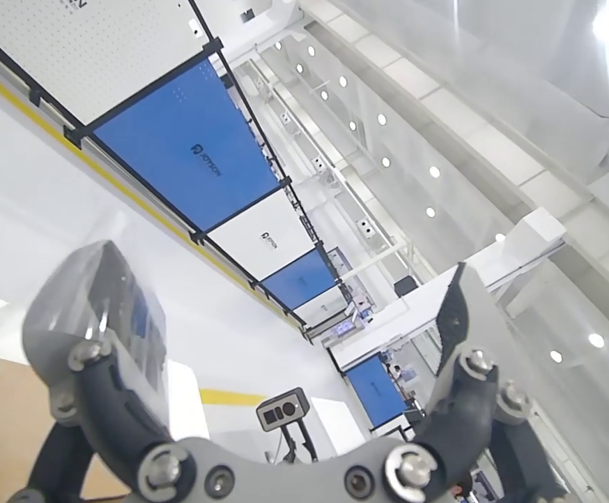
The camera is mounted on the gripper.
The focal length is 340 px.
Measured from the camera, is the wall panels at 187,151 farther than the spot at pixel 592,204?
no
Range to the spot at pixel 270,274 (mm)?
4455mm
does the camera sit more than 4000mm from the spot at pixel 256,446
no
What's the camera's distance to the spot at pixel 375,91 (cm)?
927.6cm
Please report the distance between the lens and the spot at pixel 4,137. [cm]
148.3cm
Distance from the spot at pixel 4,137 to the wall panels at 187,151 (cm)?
120.1cm
